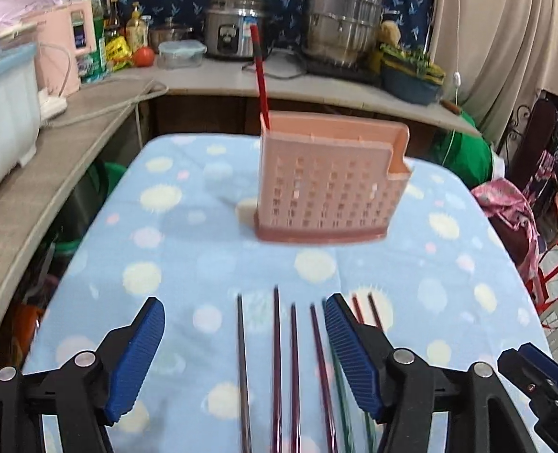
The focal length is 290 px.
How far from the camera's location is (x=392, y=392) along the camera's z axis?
0.221 ft

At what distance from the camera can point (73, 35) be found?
1.569 feet

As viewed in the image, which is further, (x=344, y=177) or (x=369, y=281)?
(x=369, y=281)

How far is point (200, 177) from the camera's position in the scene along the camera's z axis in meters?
0.453

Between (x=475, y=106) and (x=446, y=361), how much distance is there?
4.867 feet

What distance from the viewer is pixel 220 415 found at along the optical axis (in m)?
0.214

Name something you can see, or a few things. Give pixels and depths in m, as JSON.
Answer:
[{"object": "steel pot", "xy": [343, 24], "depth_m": 0.758}, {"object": "pink perforated utensil holder", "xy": [331, 181], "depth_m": 0.315}, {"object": "wooden counter", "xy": [3, 217], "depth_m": 0.243}, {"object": "blue spotted table", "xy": [170, 246], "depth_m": 0.344}, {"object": "rice cooker", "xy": [235, 26], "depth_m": 0.807}]

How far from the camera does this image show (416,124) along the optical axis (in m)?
0.920

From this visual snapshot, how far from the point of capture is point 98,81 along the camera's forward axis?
1.987ft

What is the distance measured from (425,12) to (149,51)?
46.14 inches

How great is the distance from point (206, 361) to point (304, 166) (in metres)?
0.217

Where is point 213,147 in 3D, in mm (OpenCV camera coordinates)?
(-120, -149, 528)

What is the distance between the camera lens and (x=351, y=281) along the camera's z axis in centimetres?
34.1

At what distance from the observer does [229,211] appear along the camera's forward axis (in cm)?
40.3

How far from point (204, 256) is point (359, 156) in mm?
209

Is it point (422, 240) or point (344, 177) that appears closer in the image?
point (344, 177)

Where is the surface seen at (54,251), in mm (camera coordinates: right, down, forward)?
(-457, 54, 475)

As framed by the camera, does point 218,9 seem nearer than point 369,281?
No
